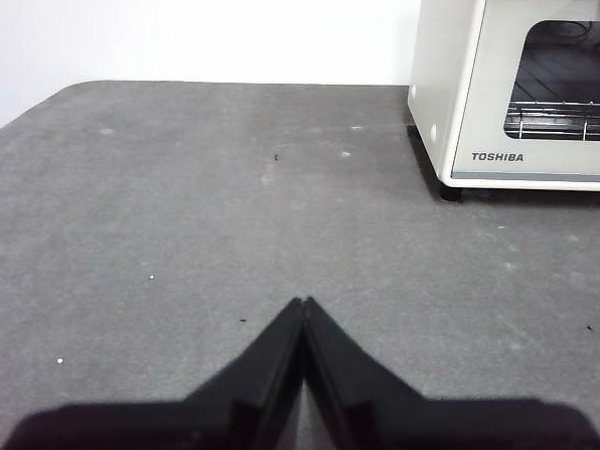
camera depth of point (63, 295) = 12.2 inches
nearer to lens (point (16, 85) / point (558, 210)) = point (558, 210)
point (248, 271) distance from lens = 13.0 inches
camera-to-point (10, 18) distance = 26.2 inches
deeper object, point (475, 337) vs point (115, 198) = point (115, 198)
straight-line distance point (115, 198) to point (63, 295) = 5.0 inches
point (248, 271) ↔ point (475, 337) distance = 6.2 inches
